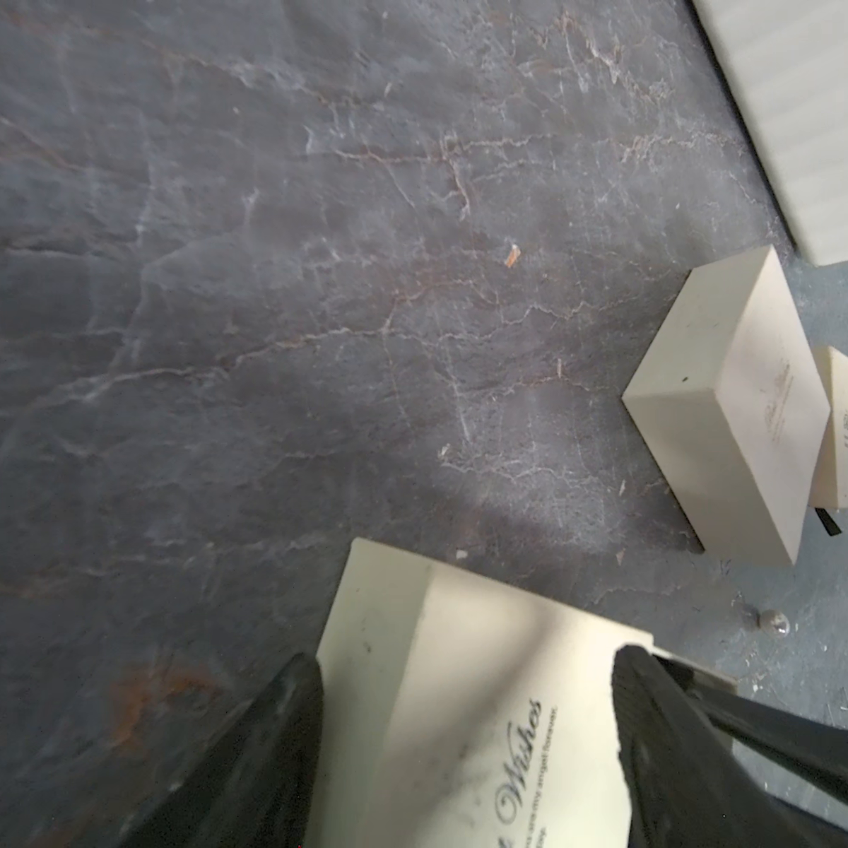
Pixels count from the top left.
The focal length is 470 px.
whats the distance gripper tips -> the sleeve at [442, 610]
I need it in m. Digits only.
0.018
